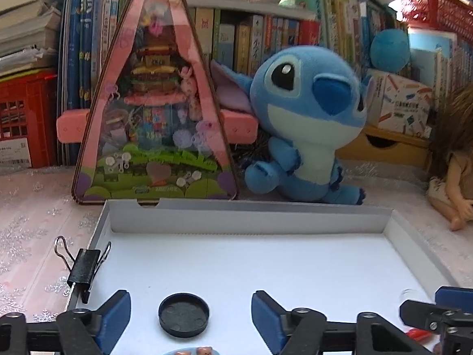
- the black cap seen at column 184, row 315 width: 3 cm
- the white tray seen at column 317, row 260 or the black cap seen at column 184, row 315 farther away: the white tray
